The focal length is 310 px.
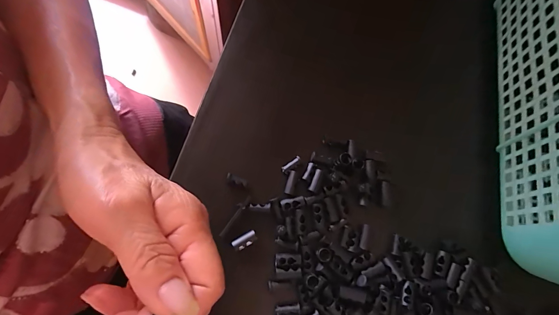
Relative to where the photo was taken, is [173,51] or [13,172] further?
[173,51]

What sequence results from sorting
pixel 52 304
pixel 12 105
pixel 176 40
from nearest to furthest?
pixel 12 105, pixel 52 304, pixel 176 40

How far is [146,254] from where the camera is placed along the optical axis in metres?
0.141

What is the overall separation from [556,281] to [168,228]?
263mm

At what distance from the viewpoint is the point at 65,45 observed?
0.214 metres

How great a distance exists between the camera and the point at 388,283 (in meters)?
0.221

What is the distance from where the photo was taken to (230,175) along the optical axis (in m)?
0.230

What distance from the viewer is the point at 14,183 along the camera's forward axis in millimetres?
235

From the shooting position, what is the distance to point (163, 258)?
0.475ft

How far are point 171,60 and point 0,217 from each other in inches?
41.55

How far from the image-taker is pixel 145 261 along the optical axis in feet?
0.459

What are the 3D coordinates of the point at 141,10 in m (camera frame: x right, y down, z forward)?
(-0.500, -0.533, 1.117)

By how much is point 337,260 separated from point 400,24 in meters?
0.273

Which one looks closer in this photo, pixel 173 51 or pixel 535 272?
pixel 535 272

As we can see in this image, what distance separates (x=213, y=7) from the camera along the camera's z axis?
2.026 ft

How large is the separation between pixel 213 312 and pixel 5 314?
0.684 ft

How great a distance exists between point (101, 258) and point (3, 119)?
19.0cm

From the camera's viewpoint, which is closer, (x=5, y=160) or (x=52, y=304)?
(x=5, y=160)

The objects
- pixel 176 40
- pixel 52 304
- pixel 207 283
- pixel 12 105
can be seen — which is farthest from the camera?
pixel 176 40

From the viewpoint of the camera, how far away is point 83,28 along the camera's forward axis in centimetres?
23.1

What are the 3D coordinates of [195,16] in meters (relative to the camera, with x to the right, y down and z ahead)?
(-0.207, -0.347, 0.757)

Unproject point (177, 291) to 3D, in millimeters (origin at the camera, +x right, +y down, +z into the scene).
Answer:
(-47, 62, 142)

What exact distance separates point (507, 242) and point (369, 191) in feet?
0.357
